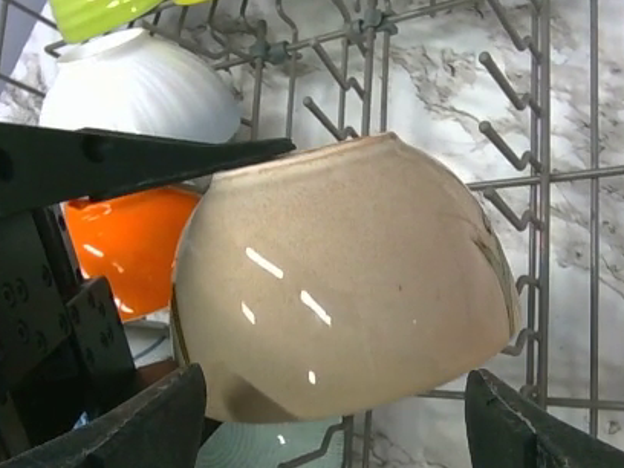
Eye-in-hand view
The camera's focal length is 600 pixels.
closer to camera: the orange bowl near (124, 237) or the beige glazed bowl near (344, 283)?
the beige glazed bowl
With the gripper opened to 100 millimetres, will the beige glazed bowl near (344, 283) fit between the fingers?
yes
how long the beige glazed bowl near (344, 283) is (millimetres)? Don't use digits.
ninety-nine millimetres
